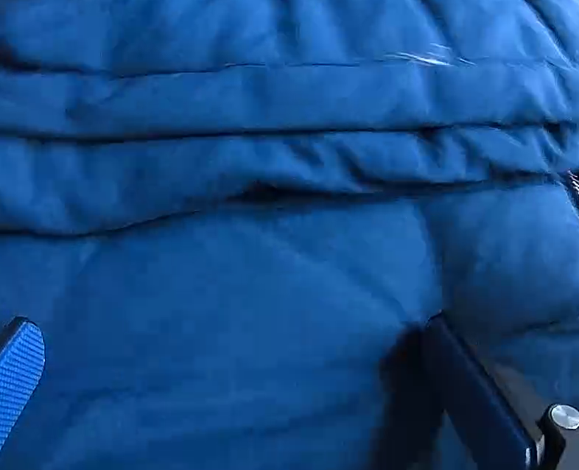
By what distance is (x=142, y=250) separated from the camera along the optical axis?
118 mm

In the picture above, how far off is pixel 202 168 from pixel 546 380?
0.108 meters

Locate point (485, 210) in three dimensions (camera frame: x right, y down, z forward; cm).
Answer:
(6.0, -0.6, 13.0)

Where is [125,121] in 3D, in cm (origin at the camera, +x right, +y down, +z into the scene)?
(-4.3, -3.0, 11.3)

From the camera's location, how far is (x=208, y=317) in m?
0.109

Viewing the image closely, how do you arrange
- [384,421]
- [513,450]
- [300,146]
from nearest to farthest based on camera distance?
[513,450]
[384,421]
[300,146]

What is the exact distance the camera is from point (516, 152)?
12.9cm

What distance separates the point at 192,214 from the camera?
0.412 feet

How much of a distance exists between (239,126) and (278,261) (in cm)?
3.6

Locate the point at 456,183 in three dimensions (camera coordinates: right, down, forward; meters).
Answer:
(0.052, -0.015, 0.133)

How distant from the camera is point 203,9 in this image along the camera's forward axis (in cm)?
11.7

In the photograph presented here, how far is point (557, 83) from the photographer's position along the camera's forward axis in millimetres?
125

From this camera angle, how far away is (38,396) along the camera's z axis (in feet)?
0.316

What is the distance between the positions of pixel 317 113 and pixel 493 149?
2.24 inches

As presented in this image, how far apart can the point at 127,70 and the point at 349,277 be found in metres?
0.082

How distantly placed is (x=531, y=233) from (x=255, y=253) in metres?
0.084

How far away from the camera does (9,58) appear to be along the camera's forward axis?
108 millimetres

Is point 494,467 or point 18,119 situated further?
point 18,119

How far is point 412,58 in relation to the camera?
12.1cm

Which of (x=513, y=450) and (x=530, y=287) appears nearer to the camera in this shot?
(x=513, y=450)

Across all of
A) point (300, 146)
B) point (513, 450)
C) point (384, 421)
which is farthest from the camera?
point (300, 146)

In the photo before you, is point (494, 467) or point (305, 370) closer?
point (494, 467)
